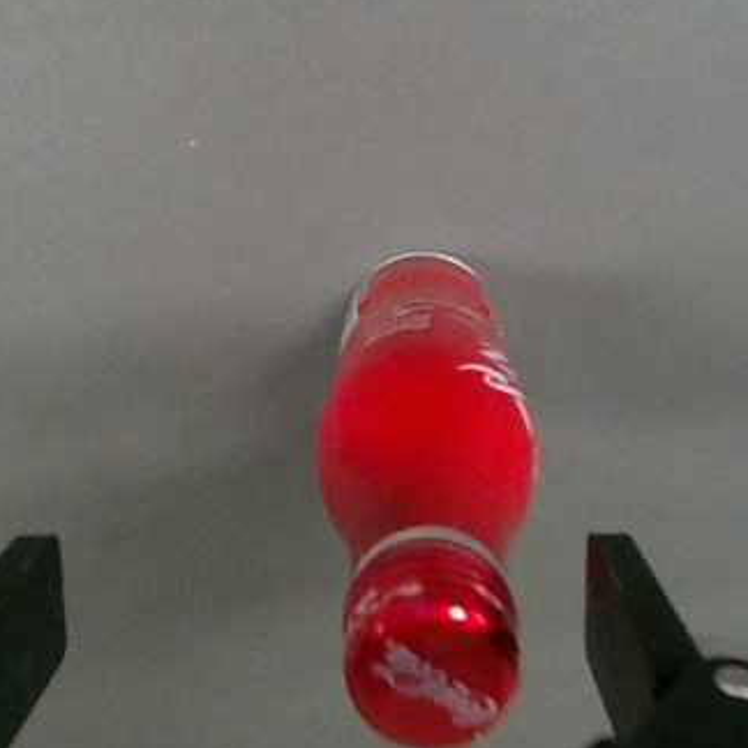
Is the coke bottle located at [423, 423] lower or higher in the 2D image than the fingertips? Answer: higher
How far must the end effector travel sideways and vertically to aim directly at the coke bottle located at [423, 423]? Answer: right by 0.020 m / up by 0.017 m
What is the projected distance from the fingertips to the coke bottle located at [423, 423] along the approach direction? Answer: 0.020 m
